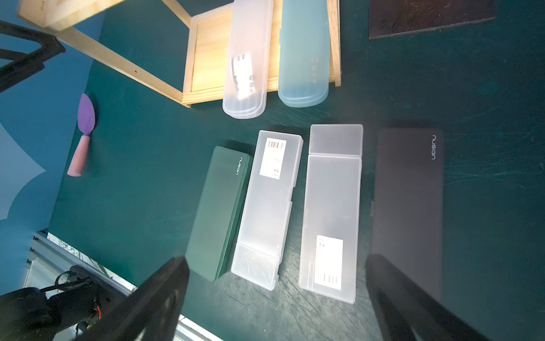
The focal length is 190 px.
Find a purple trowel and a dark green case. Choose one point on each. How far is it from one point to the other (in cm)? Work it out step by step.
Purple trowel: pixel (86, 111), depth ≈ 53.4 cm
Dark green case: pixel (228, 176), depth ≈ 32.2 cm
Offset in the image plane ≈ 47.3 cm
Depth offset = 53.4 - 32.2 = 21.2 cm
Distance = √(offset in the image plane² + depth offset²) = √(47.3² + 21.2²) = 51.8 cm
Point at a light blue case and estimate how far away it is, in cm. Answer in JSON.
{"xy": [303, 77], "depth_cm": 28.0}
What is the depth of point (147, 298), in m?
0.067
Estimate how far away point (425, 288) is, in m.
0.214
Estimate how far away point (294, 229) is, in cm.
29.7
